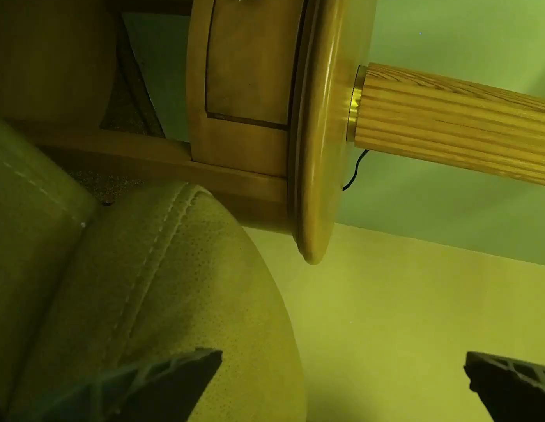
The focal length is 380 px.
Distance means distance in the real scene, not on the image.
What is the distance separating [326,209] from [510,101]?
0.286 meters

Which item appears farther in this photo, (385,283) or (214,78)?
(385,283)

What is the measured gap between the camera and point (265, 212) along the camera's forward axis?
0.417m

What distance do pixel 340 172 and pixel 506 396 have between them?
0.454 m

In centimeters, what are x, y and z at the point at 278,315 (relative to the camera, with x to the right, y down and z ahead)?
(0.2, 5.8, 21.3)

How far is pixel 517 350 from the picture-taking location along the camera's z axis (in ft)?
3.556

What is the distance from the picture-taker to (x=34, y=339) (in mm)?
124

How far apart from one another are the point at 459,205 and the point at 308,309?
60.7 cm

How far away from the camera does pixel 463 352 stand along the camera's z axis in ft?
3.614

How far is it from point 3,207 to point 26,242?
0.043ft

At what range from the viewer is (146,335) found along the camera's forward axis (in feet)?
0.420

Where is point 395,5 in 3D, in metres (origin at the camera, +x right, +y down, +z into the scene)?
(0.238, -0.421, 0.741)

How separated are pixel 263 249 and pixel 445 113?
3.249 feet

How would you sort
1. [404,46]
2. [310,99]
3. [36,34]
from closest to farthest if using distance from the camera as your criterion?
[310,99] → [36,34] → [404,46]

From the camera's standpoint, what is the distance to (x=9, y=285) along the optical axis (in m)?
0.119

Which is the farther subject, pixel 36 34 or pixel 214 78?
pixel 36 34

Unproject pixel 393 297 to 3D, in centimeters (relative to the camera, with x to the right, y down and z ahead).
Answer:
(40.7, 29.1, 123.5)

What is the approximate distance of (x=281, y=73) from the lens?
1.059 ft

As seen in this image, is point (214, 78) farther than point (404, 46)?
No

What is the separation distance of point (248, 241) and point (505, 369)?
4.95 inches

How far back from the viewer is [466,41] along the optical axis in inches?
29.15

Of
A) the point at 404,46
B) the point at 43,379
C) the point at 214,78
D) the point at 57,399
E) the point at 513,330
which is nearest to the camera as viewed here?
the point at 57,399

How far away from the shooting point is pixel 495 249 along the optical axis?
1.282 meters
